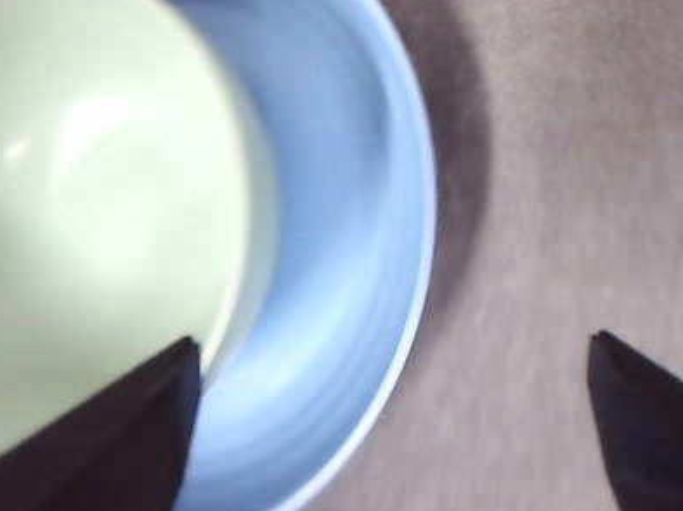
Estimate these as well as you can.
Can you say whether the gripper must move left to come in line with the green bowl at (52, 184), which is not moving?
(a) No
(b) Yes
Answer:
(b) Yes
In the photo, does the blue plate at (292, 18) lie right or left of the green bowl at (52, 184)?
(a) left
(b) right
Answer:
(b) right
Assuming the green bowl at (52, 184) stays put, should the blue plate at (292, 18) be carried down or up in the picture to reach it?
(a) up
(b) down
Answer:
(b) down
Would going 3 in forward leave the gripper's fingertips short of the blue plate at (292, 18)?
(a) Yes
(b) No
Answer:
(a) Yes
